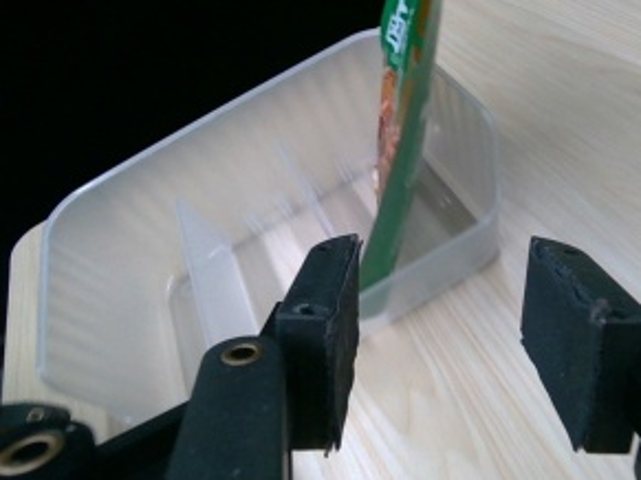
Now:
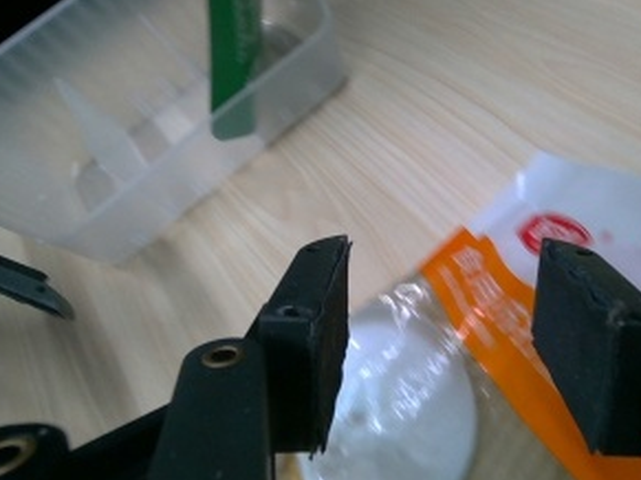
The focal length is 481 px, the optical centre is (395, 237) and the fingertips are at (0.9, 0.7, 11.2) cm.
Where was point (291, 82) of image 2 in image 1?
[443, 263]
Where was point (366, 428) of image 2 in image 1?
out of view
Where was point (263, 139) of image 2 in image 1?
[390, 315]
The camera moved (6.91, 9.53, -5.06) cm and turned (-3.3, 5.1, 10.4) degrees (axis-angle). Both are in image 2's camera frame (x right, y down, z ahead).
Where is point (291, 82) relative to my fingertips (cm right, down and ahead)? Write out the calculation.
Match in image 1: (443, 263)
Lens distortion: small
Without the rotation = (443, 263) rotated by (3.3, -5.1, -10.4) degrees = (402, 230)
Disparity in y = 230 - 82 = 148 px
Pixels from centre = 230 - 237 = -7 px
Depth = (focal length * move down - pixels from centre * move ahead) / disparity = (481 * 9.53 - (-7) * (-5.06)) / 148 = (4583.93 - 35.42) / 148 = 4548.51 / 148 = 30.7 cm
Right of the camera = (x - centre x) * depth / focal length = (291 - 395) * 30.7 / 481 = -6.6 cm
Down from the camera = (y - centre y) * depth / focal length = (82 - 237) * 30.7 / 481 = -9.9 cm
From the fingertips = (right, down, depth) - fingertips = (-6.6, -9.9, 30.7) - (0.9, 0.7, 11.2) = (-7.5, -10.6, 19.5) cm
Would the fingertips close on that exact spot? no
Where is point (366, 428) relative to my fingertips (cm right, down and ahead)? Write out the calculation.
Match in image 1: out of view, so can't triangulate
Depth ~ 18.3 cm
Right of the camera = (x - centre x) * depth / focal length = (366 - 395) * 18.3 / 481 = -1.1 cm
Down from the camera = (y - centre y) * depth / focal length = (428 - 237) * 18.3 / 481 = 7.3 cm
From the fingertips = (right, down, depth) - fingertips = (-1.1, 7.3, 18.3) - (0.9, 0.7, 11.2) = (-2.0, 6.6, 7.1) cm
Would the fingertips close on that exact spot? no
